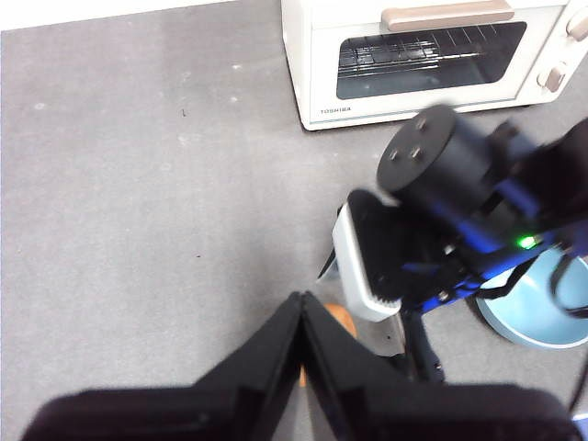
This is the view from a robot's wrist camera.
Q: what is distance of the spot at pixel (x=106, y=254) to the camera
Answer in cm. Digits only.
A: 49.0
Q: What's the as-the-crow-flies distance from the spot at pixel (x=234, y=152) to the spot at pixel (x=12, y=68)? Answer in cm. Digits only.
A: 40.8
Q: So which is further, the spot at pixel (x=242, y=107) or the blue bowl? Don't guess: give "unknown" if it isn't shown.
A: spot at pixel (x=242, y=107)
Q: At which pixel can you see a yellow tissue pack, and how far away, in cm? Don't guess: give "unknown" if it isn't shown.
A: unknown
